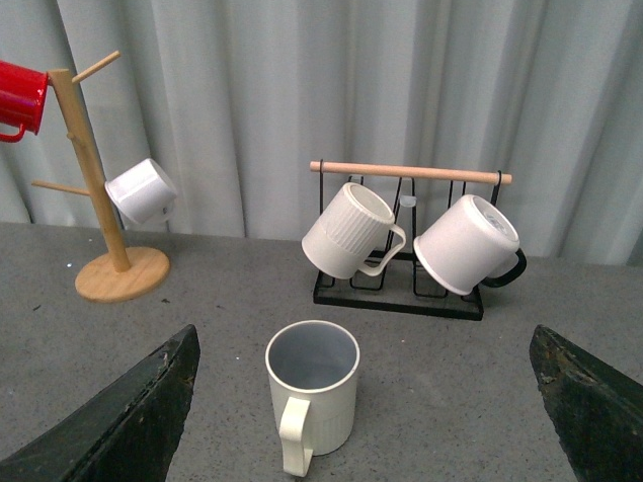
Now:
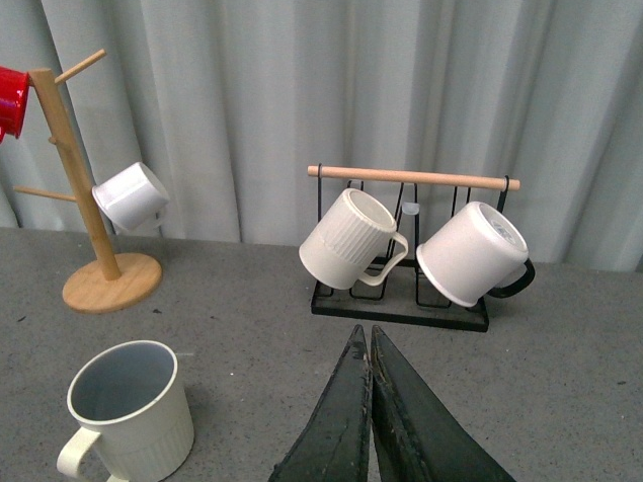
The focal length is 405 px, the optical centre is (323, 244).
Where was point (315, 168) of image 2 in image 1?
[317, 164]
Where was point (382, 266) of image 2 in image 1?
[381, 259]
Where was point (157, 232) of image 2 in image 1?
[164, 227]
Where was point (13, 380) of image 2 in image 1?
[31, 363]
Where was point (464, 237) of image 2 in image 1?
[458, 228]
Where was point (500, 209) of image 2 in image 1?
[494, 202]
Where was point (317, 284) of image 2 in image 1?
[319, 274]
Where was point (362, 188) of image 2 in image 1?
[361, 183]
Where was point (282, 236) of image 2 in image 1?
[285, 231]
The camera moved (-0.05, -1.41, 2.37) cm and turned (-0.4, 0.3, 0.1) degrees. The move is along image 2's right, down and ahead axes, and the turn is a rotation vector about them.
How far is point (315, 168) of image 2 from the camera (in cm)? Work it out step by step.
In image 1: (317, 164)
Lens distortion: small
With the camera's turn undone = (317, 164) rotated by (0.4, -0.3, -0.1) degrees = (315, 161)
Shift in y = 161 - 168 = -7 px, too small to triangulate
Depth by eye ≈ 49.2 cm
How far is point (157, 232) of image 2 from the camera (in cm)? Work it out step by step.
In image 1: (164, 227)
Lens distortion: small
With the camera's turn undone = (164, 227) rotated by (0.4, -0.3, -0.1) degrees = (161, 224)
Shift in y = 224 - 232 = -8 px, too small to triangulate
Depth by eye ≈ 69.9 cm
